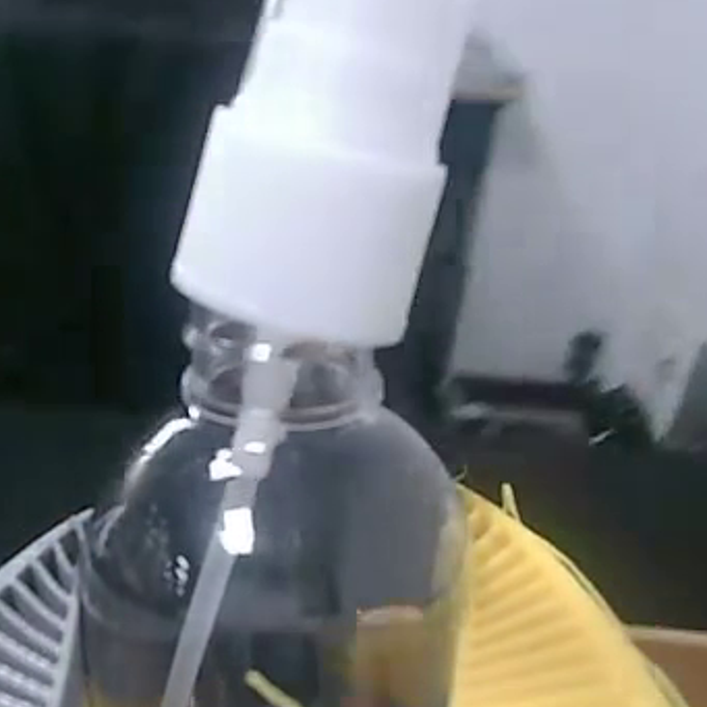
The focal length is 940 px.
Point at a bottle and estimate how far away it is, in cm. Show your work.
Location: (343, 591)
Edges: (83, 586), (459, 586)
Span in the image = 459 - 83 = 376 px
True span ≈ 4.0 cm
Distance from the camera = focal length × true span / span in the image = 940 × 4.0 / 376 = 10.0 cm
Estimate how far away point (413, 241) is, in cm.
9.2
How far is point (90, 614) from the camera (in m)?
0.101
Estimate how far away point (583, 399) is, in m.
1.520
